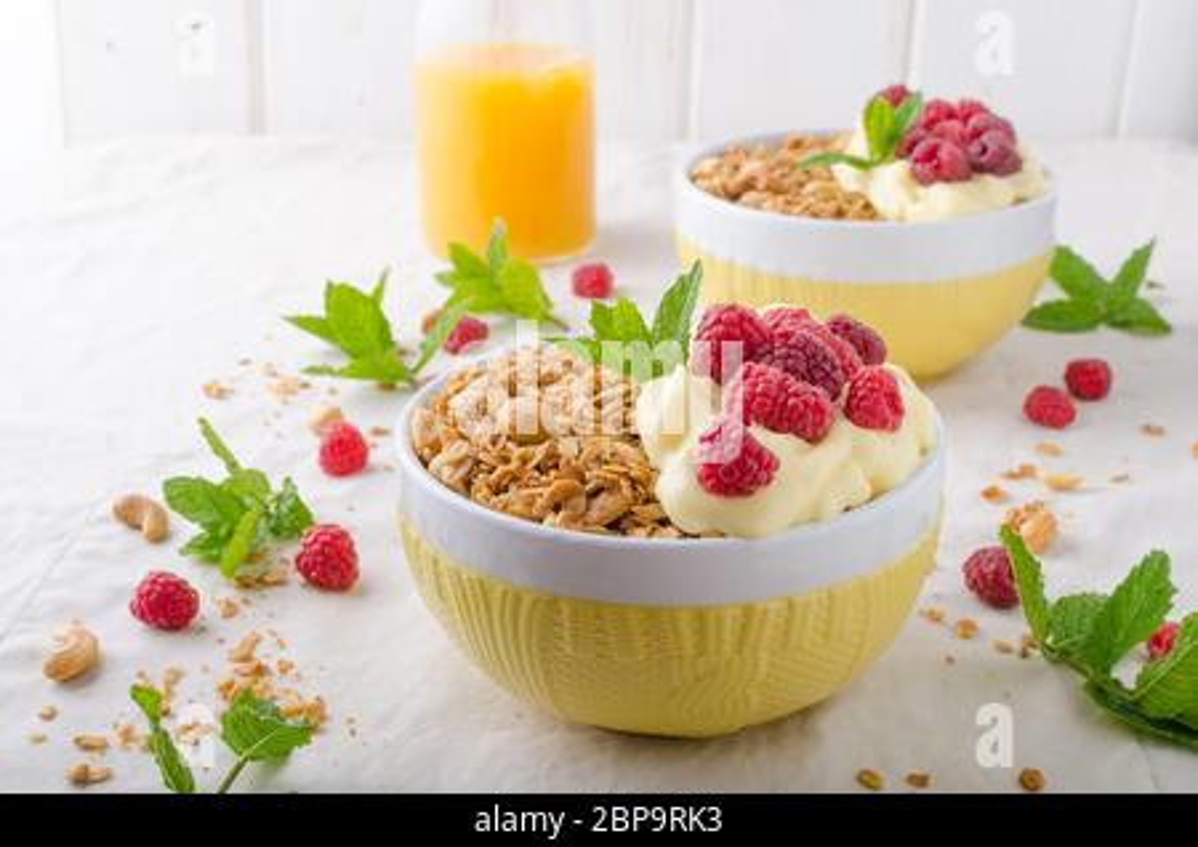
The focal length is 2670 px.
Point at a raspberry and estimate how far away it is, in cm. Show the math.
Pixel: (778, 403)
Endpoints: (730, 384), (831, 424)
Size in pixels = √((831 − 730)² + (424 − 384)²) = 109 px
Real size ≈ 2.8 cm
Depth = focal length × real size ÷ size in pixels = 2670 × 2.8 ÷ 109 = 68.6 cm
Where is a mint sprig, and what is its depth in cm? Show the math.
Pixel: (238, 733)
Endpoints: (150, 739), (312, 731)
Size in pixels = √((312 − 150)² + (739 − 731)²) = 162 px
Real size ≈ 4.3 cm
Depth = focal length × real size ÷ size in pixels = 2670 × 4.3 ÷ 162 = 70.9 cm
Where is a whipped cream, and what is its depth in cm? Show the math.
Pixel: (797, 470)
Endpoints: (645, 451), (922, 462)
Size in pixels = √((922 − 645)² + (462 − 451)²) = 277 px
Real size ≈ 7.2 cm
Depth = focal length × real size ÷ size in pixels = 2670 × 7.2 ÷ 277 = 69.4 cm
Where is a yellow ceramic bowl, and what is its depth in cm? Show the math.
Pixel: (669, 603)
Endpoints: (424, 597), (909, 608)
Size in pixels = √((909 − 424)² + (608 − 597)²) = 485 px
Real size ≈ 12.5 cm
Depth = focal length × real size ÷ size in pixels = 2670 × 12.5 ÷ 485 = 68.8 cm
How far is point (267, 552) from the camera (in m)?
0.831
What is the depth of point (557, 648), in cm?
68.7
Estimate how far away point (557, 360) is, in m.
0.770
